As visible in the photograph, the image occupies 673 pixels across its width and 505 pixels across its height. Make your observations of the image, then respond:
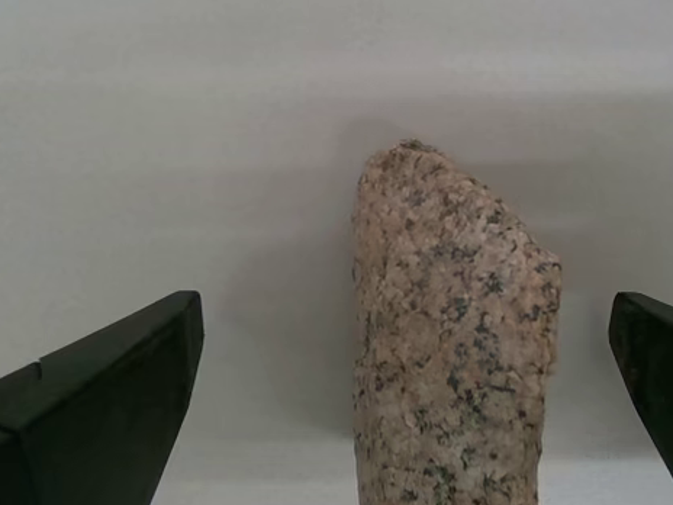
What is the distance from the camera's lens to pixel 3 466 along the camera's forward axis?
58mm

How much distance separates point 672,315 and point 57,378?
0.091 meters

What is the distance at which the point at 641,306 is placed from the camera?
9.6 cm

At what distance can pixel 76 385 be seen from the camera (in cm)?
7.0

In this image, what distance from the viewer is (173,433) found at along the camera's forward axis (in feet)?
0.317

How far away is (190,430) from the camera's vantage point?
120 millimetres

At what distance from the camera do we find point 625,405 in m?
0.114

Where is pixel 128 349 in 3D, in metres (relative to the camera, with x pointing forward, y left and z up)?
(0.081, 0.029, -0.013)

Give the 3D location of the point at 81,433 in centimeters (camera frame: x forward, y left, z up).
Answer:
(7.1, 3.1, -2.2)

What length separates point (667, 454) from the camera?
0.091m

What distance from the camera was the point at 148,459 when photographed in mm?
88

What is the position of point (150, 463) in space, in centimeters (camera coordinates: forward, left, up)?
(8.9, 2.8, -3.2)

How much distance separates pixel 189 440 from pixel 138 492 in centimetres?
3.5

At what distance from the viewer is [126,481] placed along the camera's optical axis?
3.23 inches
